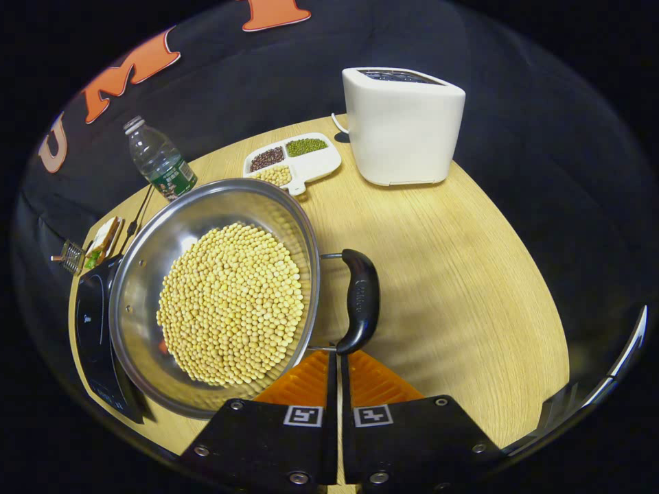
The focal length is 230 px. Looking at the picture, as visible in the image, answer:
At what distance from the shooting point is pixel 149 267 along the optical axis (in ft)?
0.803

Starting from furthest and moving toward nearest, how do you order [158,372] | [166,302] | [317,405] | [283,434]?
[166,302] → [158,372] → [317,405] → [283,434]

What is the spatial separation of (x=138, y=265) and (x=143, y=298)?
5.4 centimetres

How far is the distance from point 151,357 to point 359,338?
0.856 ft

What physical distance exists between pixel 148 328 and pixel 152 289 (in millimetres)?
65

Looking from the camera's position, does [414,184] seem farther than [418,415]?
Yes

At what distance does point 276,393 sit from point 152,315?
264 mm

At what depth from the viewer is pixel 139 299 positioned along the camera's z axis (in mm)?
221

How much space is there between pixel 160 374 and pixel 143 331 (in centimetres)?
7.9

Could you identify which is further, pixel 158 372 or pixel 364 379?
pixel 158 372

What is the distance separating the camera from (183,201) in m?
0.251

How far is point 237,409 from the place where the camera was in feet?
0.180

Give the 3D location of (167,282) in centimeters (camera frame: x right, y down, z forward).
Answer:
(-22.2, 4.8, 24.9)

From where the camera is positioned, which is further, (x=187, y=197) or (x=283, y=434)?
(x=187, y=197)

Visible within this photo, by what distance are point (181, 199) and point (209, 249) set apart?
3.52 inches

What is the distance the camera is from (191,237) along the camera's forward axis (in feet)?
0.898

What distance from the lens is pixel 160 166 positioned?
9.13 inches

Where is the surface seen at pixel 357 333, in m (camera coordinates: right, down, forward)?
(0.016, 0.055, 0.117)

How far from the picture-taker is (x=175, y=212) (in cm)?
25.3

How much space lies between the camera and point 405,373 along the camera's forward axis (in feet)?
0.525

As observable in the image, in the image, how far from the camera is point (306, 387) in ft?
0.276

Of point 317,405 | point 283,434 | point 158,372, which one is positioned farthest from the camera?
point 158,372

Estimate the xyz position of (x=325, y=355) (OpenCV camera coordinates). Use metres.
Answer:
(-0.002, 0.071, 0.118)
